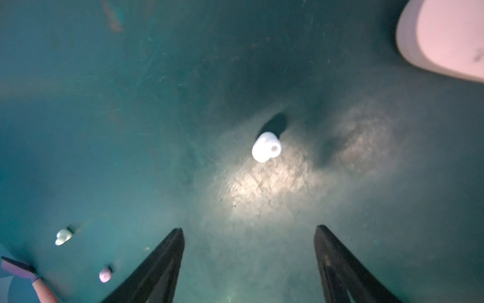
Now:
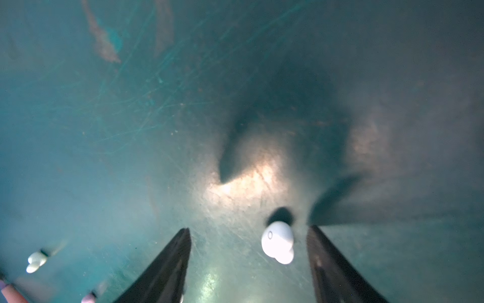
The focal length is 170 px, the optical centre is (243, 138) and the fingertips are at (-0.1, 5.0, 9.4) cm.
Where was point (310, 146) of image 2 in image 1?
[250, 66]
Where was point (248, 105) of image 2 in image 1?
[206, 42]
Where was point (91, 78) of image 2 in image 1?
[105, 48]
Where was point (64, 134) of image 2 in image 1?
[87, 101]
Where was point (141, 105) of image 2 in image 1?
[138, 62]
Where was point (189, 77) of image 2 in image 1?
[167, 31]
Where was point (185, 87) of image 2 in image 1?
[165, 40]
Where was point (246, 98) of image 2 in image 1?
[204, 38]
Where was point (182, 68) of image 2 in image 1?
[162, 25]
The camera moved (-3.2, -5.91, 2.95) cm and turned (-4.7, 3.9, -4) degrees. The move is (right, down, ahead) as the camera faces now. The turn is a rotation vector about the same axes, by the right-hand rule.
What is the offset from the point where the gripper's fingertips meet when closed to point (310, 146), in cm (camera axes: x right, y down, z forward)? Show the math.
Same point in image 1: (250, 66)
Lens distortion: small, but non-square pixels can throw off triangulation
Depth by eye ≈ 8.3 cm
Right of the camera = (x - centre x) * depth / focal length = (310 - 243) * 8.3 / 170 = 3.3 cm
Down from the camera = (y - centre y) * depth / focal length = (146 - 138) * 8.3 / 170 = 0.4 cm
Offset = (right, down, depth) - fingertips = (3.3, 0.4, 8.3) - (-0.1, 5.0, 9.4) = (3.4, -4.6, -1.1) cm
If I closed now, would that point be between the fingertips? no
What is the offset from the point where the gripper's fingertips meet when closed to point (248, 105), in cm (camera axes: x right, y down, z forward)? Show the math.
Same point in image 1: (206, 42)
Lens distortion: small, but non-square pixels can throw off triangulation
Depth by eye ≈ 8.3 cm
Right of the camera = (x - centre x) * depth / focal length = (248 - 243) * 8.3 / 170 = 0.2 cm
Down from the camera = (y - centre y) * depth / focal length = (105 - 138) * 8.3 / 170 = -1.6 cm
Offset = (right, down, depth) - fingertips = (0.2, -1.6, 8.3) - (-0.1, 5.0, 9.4) = (0.3, -6.6, -1.1) cm
If I closed now, would that point be between the fingertips? no
